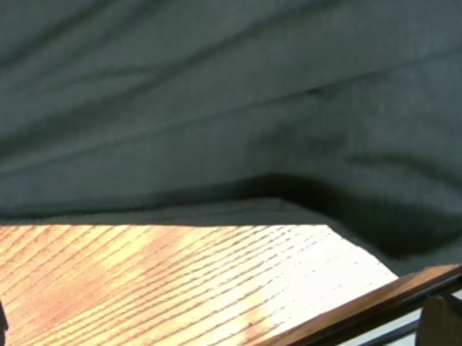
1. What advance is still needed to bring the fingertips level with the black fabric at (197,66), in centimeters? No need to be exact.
Around 18 cm forward.
